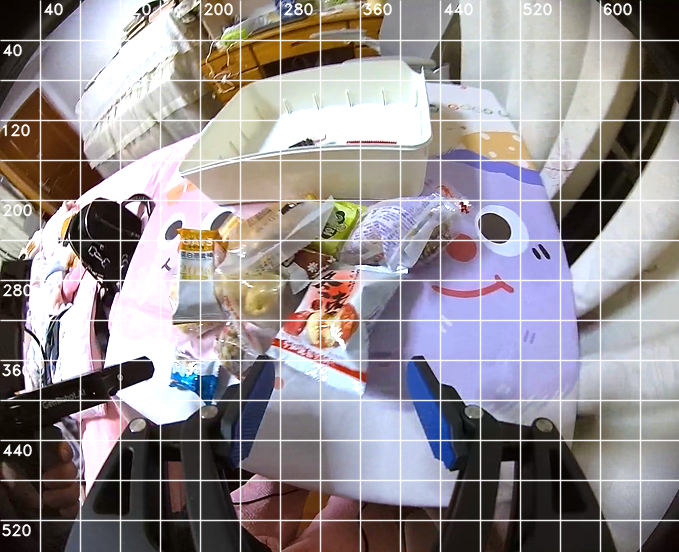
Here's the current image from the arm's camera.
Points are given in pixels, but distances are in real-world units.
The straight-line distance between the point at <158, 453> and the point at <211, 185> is 31.8 cm.
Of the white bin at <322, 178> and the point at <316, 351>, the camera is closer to the point at <316, 351>.
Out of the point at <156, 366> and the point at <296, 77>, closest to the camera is the point at <156, 366>.
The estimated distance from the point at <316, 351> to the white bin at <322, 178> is 17.7 cm.
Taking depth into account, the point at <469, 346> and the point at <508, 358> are 4.1 cm apart.
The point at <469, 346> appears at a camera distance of 20.7 cm.
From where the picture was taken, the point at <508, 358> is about 19.5 cm away.
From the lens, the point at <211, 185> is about 28.6 cm away.
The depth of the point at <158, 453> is 5.5 cm.
